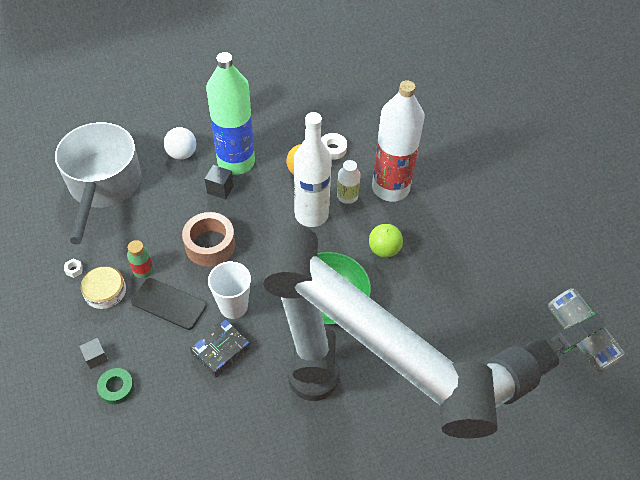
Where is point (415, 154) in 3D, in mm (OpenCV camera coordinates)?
(202, -181, 1516)

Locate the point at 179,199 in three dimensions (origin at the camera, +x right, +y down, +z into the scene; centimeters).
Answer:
(-31.6, -9.1, 161.1)

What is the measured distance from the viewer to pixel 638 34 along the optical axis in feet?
6.44

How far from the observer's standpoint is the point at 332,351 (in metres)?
1.28

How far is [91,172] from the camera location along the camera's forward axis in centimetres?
164.5

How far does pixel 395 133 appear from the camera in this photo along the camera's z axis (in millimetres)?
1440

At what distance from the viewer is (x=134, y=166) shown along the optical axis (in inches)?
62.17

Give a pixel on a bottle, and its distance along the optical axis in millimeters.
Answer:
[312, 176], 1432 millimeters

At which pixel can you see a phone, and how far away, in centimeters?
[169, 303], 145.2 centimeters

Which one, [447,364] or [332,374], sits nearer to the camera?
[447,364]

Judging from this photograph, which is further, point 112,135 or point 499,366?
point 112,135

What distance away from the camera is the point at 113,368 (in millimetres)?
1359

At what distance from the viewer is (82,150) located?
1.65 m

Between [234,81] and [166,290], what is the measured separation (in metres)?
0.45

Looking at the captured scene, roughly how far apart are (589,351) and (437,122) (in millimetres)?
789

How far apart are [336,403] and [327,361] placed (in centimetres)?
13.5

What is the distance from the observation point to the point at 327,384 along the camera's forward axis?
1.33 m

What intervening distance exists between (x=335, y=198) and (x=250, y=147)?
0.732 ft

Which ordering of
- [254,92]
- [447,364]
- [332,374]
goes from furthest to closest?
[254,92] → [332,374] → [447,364]
